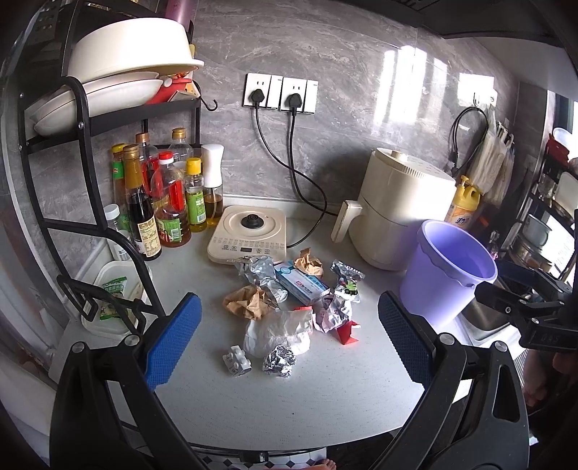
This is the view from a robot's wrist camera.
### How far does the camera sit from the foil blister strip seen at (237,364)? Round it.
10 inches

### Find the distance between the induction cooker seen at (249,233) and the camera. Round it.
20 inches

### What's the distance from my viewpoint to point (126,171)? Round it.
13 inches

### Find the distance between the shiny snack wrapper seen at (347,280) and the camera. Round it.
16 inches

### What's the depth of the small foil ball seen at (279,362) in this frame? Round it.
11 inches

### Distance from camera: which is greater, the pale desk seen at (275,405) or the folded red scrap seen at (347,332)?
the folded red scrap

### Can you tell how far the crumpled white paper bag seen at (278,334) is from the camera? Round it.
12 inches

